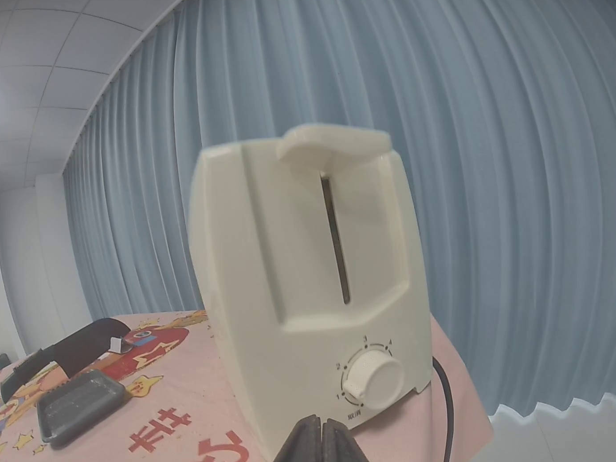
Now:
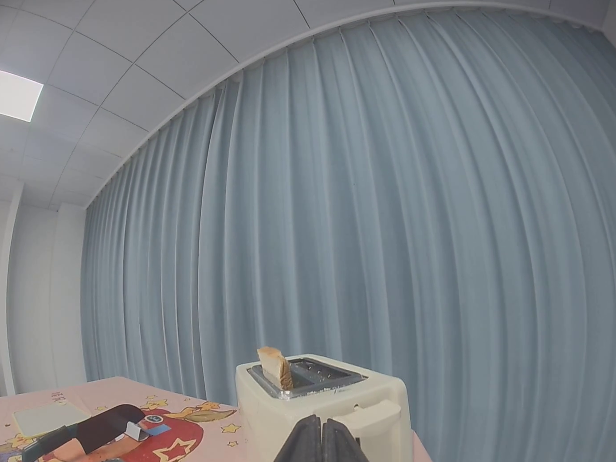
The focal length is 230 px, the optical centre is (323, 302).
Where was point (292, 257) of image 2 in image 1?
hidden
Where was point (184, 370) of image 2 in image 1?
[185, 302]
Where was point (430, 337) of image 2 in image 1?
[435, 230]
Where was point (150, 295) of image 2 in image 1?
[139, 235]
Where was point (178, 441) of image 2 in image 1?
[160, 345]
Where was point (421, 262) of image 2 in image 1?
[420, 149]
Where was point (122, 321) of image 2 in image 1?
[119, 271]
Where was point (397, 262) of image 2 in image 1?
[393, 150]
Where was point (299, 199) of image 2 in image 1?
[278, 98]
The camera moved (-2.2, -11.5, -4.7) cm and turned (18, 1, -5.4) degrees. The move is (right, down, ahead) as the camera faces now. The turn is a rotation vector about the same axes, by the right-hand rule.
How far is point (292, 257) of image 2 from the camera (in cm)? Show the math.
Match in image 1: hidden, so can't triangulate
Depth by eye ≈ 105.1 cm
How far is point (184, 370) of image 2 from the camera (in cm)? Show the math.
Match in image 1: (185, 302)
Lens distortion: too large to triangulate
Depth by eye ≈ 131.7 cm
